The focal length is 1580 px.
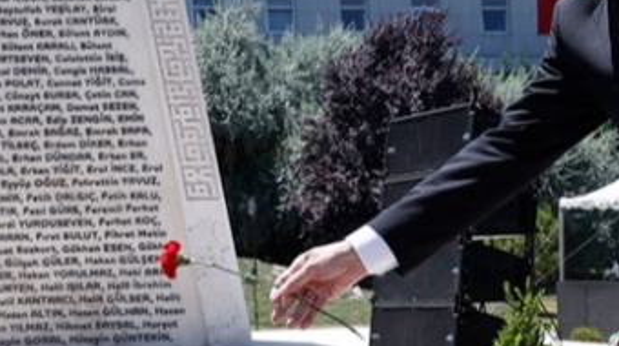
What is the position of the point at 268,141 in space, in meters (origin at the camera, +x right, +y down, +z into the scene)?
(-1.09, -0.85, 42.00)

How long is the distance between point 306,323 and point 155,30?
10950mm

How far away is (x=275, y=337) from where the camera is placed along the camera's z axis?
1589 centimetres

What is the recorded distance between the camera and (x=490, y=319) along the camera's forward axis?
21.5 feet

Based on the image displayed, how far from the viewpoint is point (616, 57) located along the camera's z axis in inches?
116

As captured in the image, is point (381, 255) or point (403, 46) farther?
point (403, 46)

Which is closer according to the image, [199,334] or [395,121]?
[395,121]

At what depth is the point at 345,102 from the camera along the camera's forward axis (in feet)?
129

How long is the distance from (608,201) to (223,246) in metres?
11.7

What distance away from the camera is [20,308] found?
13.5m

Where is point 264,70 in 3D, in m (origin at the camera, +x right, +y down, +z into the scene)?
(-1.21, -2.78, 42.70)

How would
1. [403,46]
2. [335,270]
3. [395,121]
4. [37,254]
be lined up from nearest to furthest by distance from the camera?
1. [335,270]
2. [395,121]
3. [37,254]
4. [403,46]

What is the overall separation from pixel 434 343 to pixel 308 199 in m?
32.7

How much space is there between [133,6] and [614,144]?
99.9 feet

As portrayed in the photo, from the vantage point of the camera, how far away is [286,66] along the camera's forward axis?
139 feet

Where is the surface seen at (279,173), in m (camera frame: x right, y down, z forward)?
(-0.79, 0.02, 41.62)

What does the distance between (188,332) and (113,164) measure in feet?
5.24

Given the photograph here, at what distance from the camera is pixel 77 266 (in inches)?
534

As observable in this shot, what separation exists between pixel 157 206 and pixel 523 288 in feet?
25.0

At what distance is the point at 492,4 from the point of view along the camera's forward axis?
2146 inches

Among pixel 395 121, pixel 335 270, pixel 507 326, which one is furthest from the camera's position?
pixel 395 121

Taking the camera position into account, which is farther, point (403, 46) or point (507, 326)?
point (403, 46)

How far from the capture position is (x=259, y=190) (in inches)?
1644
